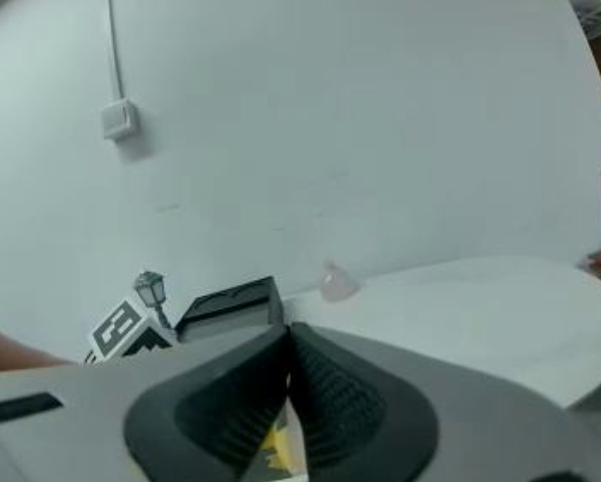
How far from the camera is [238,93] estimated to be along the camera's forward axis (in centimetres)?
58.9

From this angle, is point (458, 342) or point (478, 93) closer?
point (458, 342)

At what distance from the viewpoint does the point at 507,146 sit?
26.17 inches

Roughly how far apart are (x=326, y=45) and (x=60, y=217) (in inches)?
36.85

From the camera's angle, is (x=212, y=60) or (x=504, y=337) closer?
(x=504, y=337)

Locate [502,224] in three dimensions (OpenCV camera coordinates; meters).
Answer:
(0.652, -0.032, 0.709)

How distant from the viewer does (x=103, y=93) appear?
55.5 cm

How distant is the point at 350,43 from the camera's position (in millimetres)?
580

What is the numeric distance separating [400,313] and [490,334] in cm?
16.5

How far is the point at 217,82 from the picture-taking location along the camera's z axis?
57.9 cm

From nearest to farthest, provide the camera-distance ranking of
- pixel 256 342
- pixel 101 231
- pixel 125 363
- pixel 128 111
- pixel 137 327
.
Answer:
pixel 125 363
pixel 256 342
pixel 137 327
pixel 128 111
pixel 101 231

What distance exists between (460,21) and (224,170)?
0.903 metres

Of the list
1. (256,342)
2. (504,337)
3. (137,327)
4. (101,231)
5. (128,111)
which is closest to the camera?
(256,342)

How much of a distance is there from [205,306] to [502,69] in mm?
1155

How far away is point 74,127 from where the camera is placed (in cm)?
56.6

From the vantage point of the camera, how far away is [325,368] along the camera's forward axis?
3.33 inches

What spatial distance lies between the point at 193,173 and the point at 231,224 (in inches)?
6.54

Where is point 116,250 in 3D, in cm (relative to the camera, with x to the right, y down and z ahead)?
(-51.4, 4.1, 64.0)

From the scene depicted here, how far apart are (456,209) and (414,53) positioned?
48.0 centimetres

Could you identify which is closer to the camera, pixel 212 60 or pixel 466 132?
pixel 212 60

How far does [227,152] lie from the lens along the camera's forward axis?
61.6cm

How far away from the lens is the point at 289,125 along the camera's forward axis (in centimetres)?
61.4

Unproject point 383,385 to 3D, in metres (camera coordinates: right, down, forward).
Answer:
(0.022, 0.040, 0.066)
